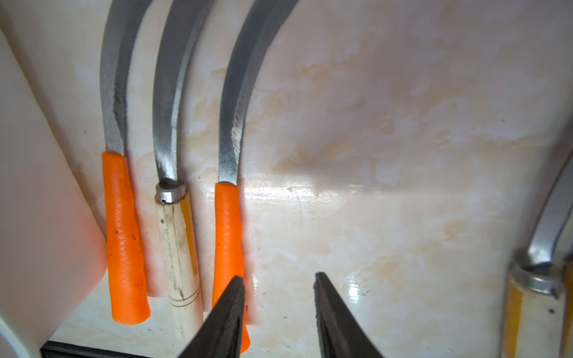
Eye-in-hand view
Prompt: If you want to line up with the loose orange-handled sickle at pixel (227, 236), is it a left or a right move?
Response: Easy: left.

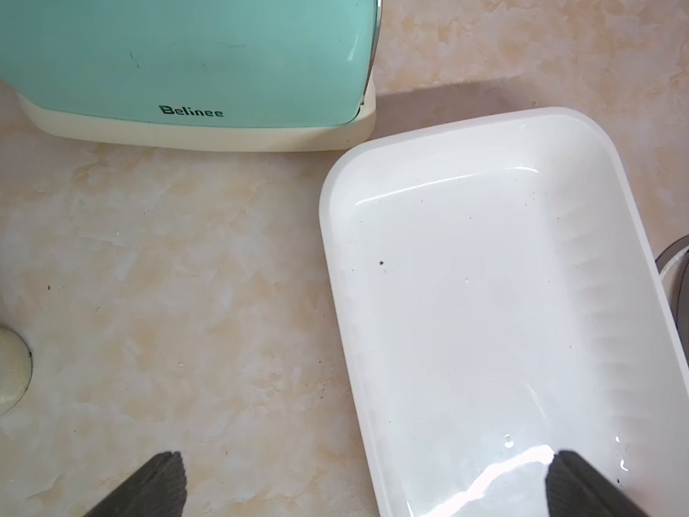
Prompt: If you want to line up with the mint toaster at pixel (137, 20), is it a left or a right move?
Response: Easy: left.

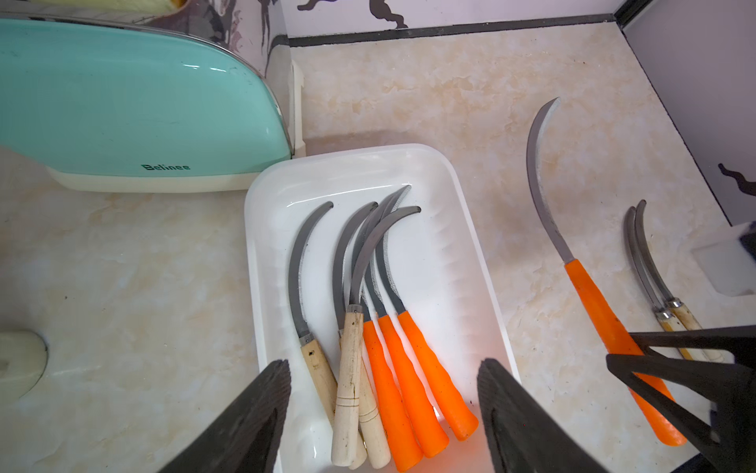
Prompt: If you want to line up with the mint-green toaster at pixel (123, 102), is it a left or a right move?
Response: Easy: left.

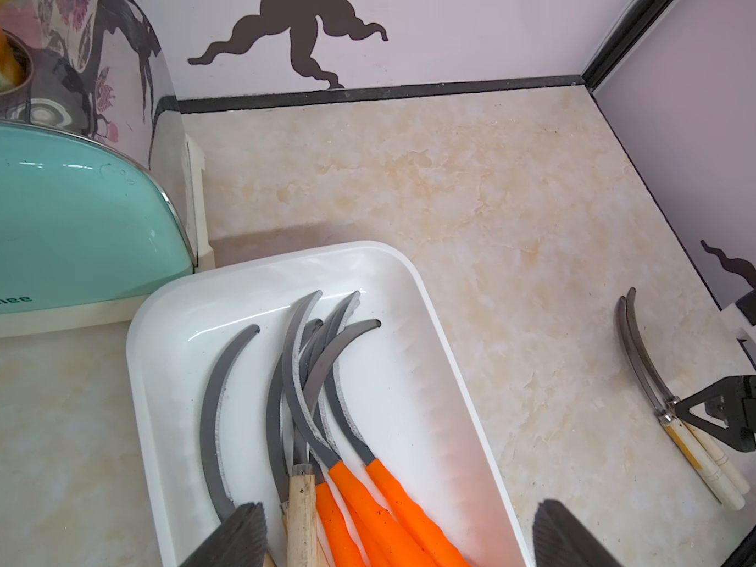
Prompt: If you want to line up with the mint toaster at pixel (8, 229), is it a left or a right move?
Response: Easy: left.

